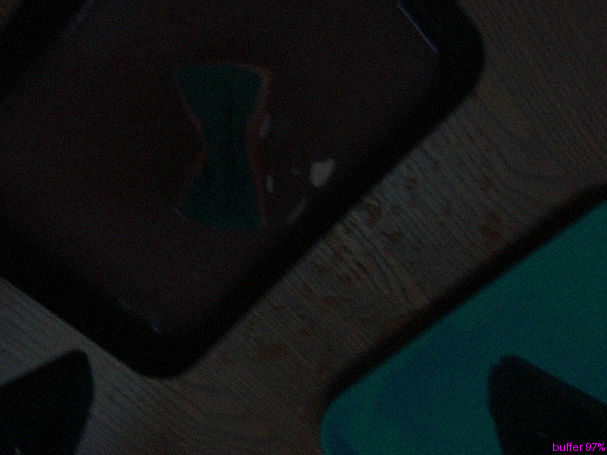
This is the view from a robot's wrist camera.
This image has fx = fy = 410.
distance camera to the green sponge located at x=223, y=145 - 222 mm.
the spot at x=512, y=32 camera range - 251 mm.
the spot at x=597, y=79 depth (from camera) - 266 mm.
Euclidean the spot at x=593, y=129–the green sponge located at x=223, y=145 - 242 mm.
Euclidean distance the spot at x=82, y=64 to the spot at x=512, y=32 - 254 mm.
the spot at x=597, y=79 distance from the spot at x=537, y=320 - 170 mm.
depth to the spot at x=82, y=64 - 226 mm.
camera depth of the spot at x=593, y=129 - 275 mm.
